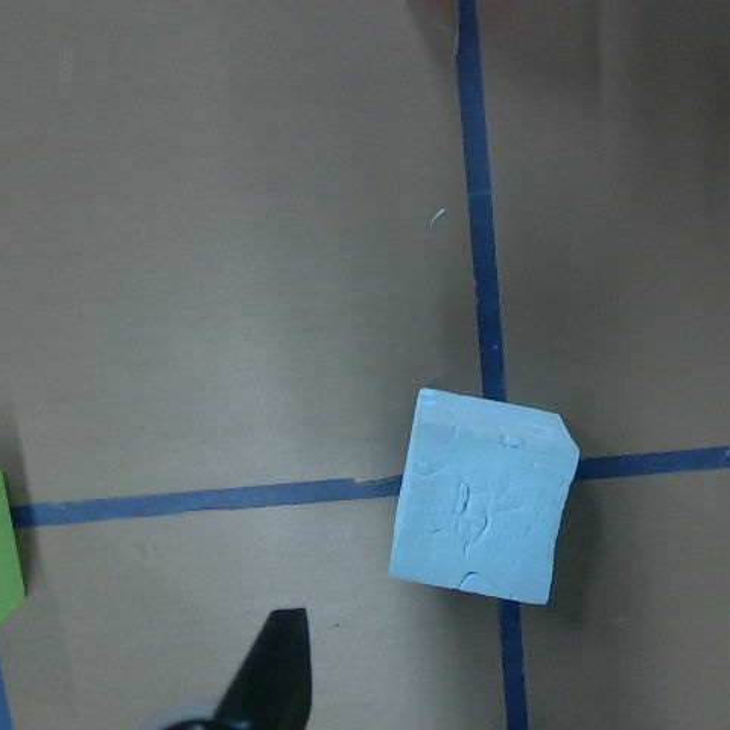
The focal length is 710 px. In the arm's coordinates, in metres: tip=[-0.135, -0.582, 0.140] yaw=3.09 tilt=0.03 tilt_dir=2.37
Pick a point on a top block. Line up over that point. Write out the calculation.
Top block: pixel (488, 470)
Spot straight below the gripper: (495, 496)
Error right in the picture ≈ -0.002 m
Error up in the picture ≈ 0.010 m
Picture right, in the arm's axes = (cos(yaw), sin(yaw)) = (cos(3.09), sin(3.09)) = (-0.999, 0.052)
Picture up, in the arm's axes = (-sin(yaw), cos(yaw)) = (-0.052, -0.999)
Move = error right × picture right + error up × picture up = -0.002 × (-0.999, 0.052) + 0.010 × (-0.052, -0.999) = (0.001, -0.010) m
New position = tip + move = (-0.135, -0.582) + (0.001, -0.010) = (-0.134, -0.592) m
Length of the move = √(0.001² + (-0.010)²) = 0.010 m
Lined up before the move (within 0.02 m)? 0.010 < 0.02, so yes
